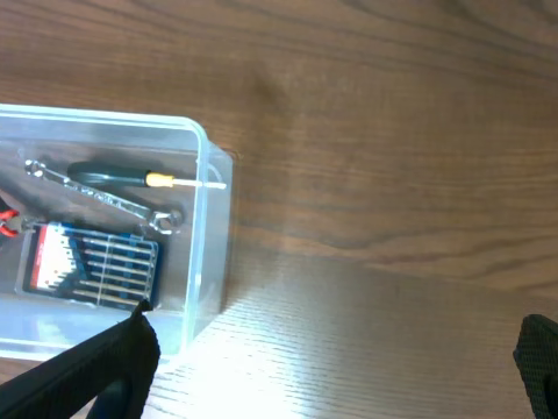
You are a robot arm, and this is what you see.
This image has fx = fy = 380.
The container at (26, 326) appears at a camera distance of 0.359 metres.
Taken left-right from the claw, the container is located 0.297 metres to the left.
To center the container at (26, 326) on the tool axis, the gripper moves 0.297 metres to the left and 0.181 metres down.
